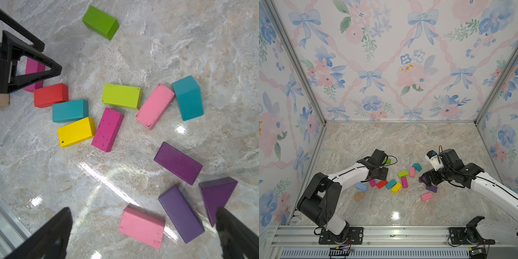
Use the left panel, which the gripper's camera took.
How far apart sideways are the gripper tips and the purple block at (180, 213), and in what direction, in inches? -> right by 1.7
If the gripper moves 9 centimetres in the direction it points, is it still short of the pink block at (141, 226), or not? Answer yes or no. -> no
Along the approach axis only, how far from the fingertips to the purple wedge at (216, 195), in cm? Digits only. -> 6.0
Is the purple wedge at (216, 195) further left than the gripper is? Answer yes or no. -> no
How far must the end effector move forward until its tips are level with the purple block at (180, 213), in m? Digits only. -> 0.064
